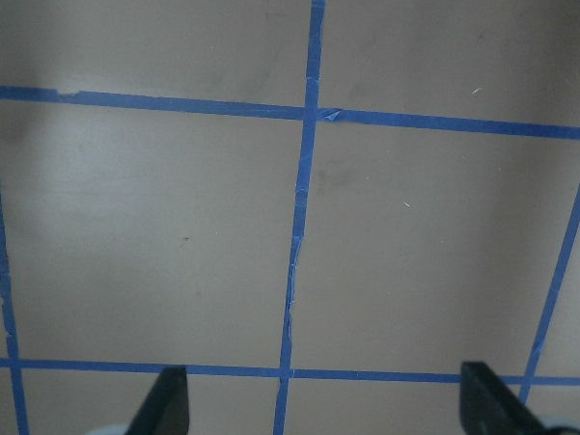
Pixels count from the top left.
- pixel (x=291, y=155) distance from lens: 35 cm
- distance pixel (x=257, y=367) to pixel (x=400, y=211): 19 cm
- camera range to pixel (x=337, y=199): 37 cm
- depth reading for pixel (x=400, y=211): 37 cm
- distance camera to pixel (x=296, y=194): 36 cm
